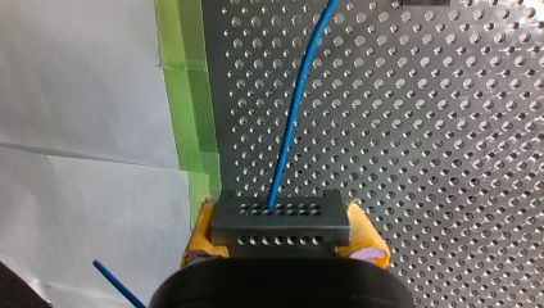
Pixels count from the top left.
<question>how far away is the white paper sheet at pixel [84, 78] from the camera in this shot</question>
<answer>44.0 centimeters</answer>
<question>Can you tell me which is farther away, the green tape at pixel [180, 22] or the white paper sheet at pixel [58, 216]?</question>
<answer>the white paper sheet</answer>
